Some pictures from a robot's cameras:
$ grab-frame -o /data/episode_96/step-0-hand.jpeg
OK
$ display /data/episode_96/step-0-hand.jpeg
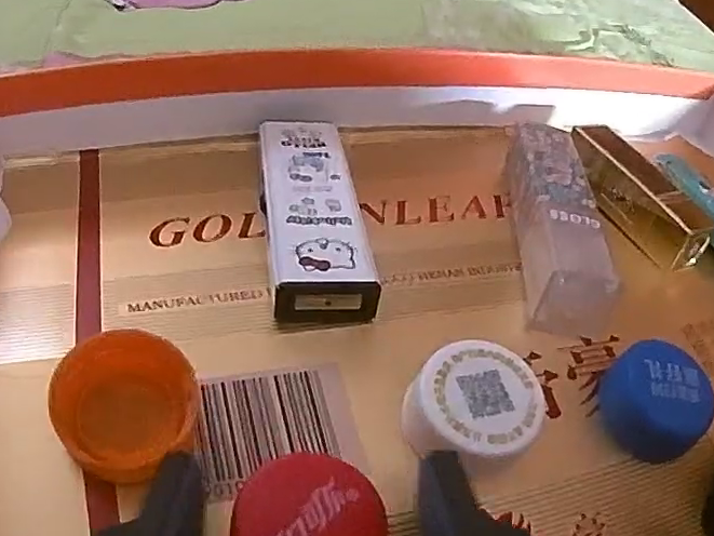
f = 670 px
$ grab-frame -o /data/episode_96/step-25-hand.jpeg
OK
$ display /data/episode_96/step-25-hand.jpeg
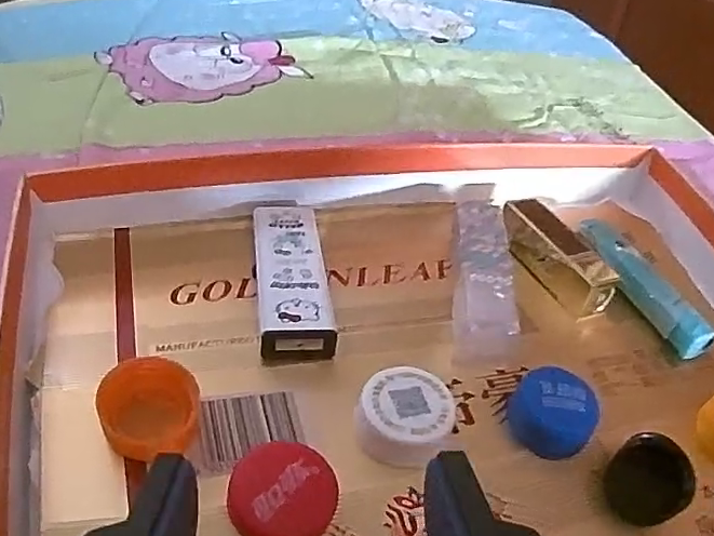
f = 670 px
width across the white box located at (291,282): 1.0 inches
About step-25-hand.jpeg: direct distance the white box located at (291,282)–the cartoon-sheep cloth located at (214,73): 8.3 inches
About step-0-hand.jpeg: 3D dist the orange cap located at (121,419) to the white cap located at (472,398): 2.8 inches
